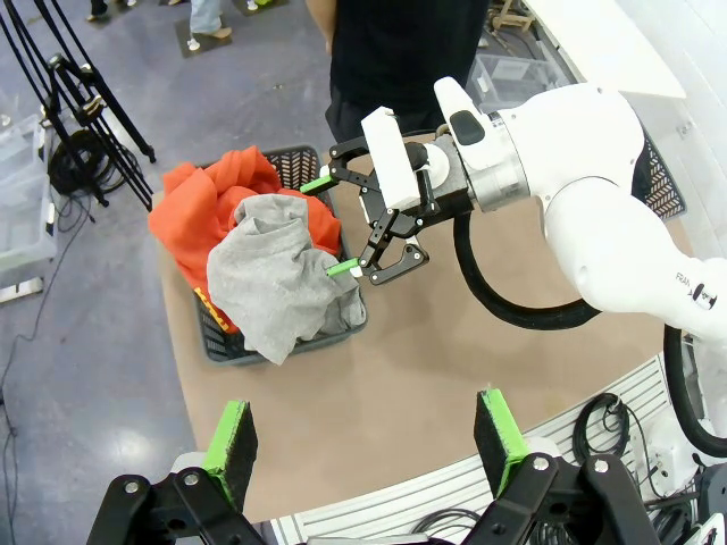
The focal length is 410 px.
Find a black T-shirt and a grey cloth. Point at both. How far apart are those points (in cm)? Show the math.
Black T-shirt: pixel (410, 40), depth ≈ 75.6 cm
Grey cloth: pixel (268, 281), depth ≈ 44.1 cm
Difference across the image ≈ 53.2 cm
Depth difference = 75.6 - 44.1 = 31.5 cm
Total distance = √(difference across the image² + depth difference²) = √(53.2² + 31.5²) = 61.8 cm
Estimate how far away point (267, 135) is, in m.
1.780
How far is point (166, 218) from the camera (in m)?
0.489
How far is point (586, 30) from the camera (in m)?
1.056
